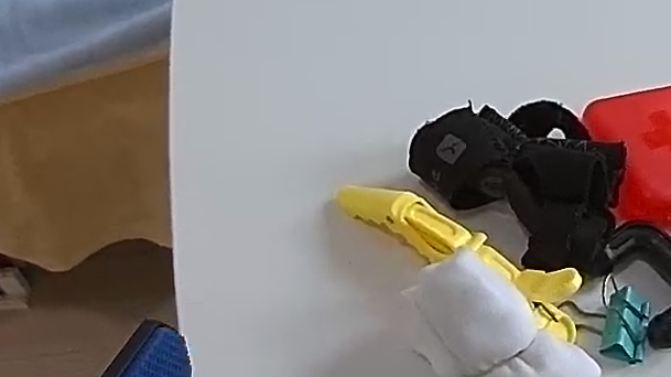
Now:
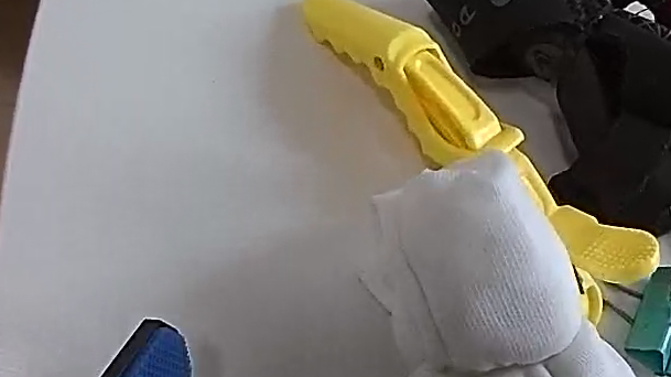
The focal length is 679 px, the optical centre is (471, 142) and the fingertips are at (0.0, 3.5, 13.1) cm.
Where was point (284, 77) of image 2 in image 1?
[338, 245]
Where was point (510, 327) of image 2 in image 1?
[491, 339]
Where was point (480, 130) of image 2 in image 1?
[457, 240]
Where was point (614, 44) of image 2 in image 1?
[527, 163]
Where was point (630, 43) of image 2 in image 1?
[537, 159]
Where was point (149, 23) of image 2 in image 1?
[246, 238]
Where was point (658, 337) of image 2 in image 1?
[617, 336]
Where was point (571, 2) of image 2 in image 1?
[497, 145]
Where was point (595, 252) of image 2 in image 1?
[544, 289]
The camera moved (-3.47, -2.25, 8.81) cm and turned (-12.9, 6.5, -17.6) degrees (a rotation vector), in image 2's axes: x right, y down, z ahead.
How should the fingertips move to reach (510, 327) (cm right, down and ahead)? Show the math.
In image 1: (491, 339)
Lens distortion: small
With the camera's turn undone = (491, 339) rotated by (12.9, -6.5, 17.6) degrees = (380, 169)
Shift in y = 169 − 327 = -158 px
Pixels from centre = 169 − 142 = 27 px
Depth = (focal length × move down − pixels from centre × move ahead) / shift = (679 × (-2.25) − 27 × 8.81) / (-158) = (-1527.75 − 237.87) / (-158) = -1765.62 / (-158) = 11.2 cm
Right of the camera = (x − centre x) × depth / focal length = (510 − 471) × 11.2 / 679 = 0.6 cm
Down from the camera = (y − centre y) × depth / focal length = (327 − 142) × 11.2 / 679 = 3.1 cm
Offset = (right, down, depth) − fingertips = (0.6, 3.1, 11.2) − (0.0, 3.5, 13.1) = (0.6, -0.4, -1.9) cm
Between the fingers? yes
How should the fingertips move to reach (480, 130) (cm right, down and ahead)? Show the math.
In image 1: (457, 240)
Lens distortion: small
With the camera's turn undone = (457, 240) rotated by (12.9, -6.5, 17.6) degrees = (375, 68)
Shift in x = 375 − 480 = -105 px
Pixels from centre = 375 − 471 = -96 px
Depth = (focal length × move right − pixels from centre × move ahead) / shift = (679 × (-3.47) − (-96) × 8.81) / (-105) = (-2356.13 − (-845.76)) / (-105) = -1510.37 / (-105) = 14.4 cm
Right of the camera = (x − centre x) × depth / focal length = (480 − 471) × 14.4 / 679 = 0.2 cm
Down from the camera = (y − centre y) × depth / focal length = (130 − 142) × 14.4 / 679 = -0.3 cm
Offset = (right, down, depth) − fingertips = (0.2, -0.3, 14.4) − (0.0, 3.5, 13.1) = (0.2, -3.8, 1.3) cm
Between the fingers? no
